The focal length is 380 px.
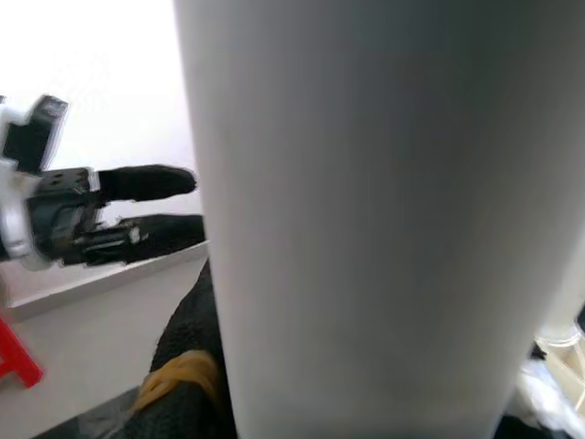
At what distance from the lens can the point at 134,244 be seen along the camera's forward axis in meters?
0.235

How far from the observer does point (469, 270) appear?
0.176ft

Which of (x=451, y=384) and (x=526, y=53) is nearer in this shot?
(x=526, y=53)

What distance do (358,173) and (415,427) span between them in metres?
0.050

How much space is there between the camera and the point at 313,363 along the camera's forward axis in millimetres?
69

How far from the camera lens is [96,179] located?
25.9 cm

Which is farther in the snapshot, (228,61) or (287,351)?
(287,351)

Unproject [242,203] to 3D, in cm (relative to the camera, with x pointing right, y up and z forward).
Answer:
(-0.8, 0.3, 6.0)

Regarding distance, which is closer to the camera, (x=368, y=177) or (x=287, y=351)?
(x=368, y=177)

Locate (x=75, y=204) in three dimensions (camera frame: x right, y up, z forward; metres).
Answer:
(-0.131, 0.009, 0.229)

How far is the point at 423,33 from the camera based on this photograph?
43 millimetres

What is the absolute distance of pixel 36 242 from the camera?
215mm

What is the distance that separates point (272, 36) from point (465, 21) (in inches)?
0.88

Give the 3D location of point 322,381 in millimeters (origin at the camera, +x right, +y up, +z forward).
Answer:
(5, -30, 71)

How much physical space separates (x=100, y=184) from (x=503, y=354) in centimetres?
26.6

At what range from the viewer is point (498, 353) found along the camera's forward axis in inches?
2.57

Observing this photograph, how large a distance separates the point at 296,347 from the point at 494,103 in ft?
0.164

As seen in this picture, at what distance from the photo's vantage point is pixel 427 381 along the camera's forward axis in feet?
0.210

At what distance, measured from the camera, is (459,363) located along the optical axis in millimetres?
65
